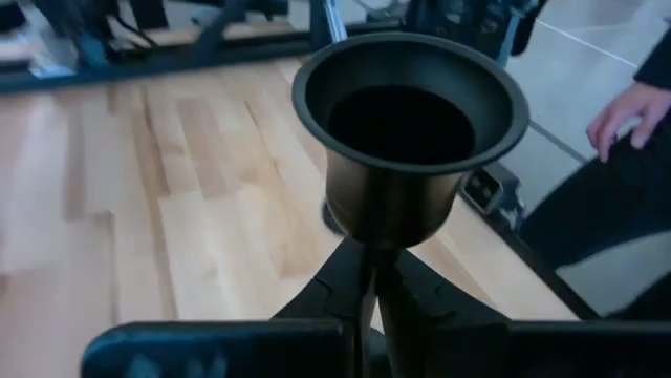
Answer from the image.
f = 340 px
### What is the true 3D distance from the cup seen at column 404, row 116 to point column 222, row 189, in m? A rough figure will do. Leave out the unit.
0.32

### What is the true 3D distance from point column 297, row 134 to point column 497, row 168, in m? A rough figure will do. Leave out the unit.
0.25

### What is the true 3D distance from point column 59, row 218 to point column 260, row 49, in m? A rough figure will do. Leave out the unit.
0.40

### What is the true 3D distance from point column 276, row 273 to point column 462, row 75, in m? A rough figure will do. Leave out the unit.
0.26

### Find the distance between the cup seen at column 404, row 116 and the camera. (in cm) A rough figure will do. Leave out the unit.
9

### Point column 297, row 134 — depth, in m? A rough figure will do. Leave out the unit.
0.45

